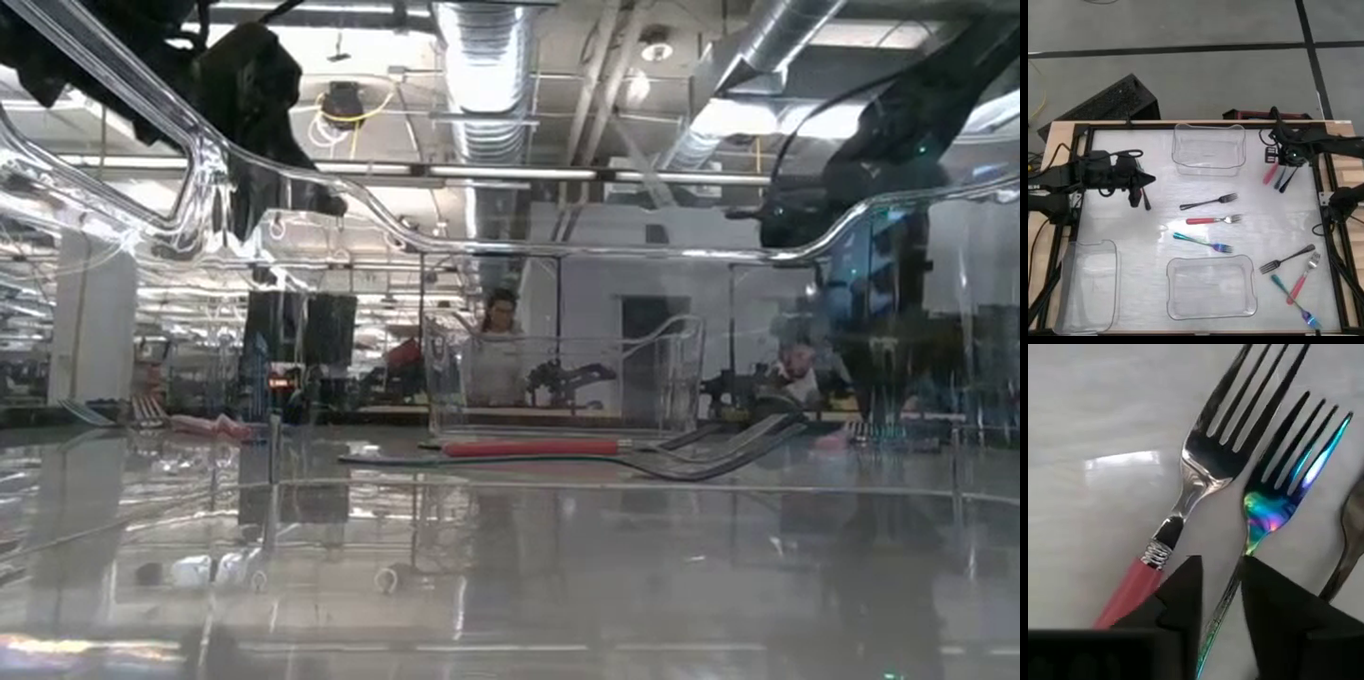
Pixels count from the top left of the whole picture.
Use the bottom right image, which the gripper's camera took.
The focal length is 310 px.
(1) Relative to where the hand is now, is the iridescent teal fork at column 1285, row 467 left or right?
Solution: right
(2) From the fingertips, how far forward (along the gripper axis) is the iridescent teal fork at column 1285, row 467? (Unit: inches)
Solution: 1.3 in
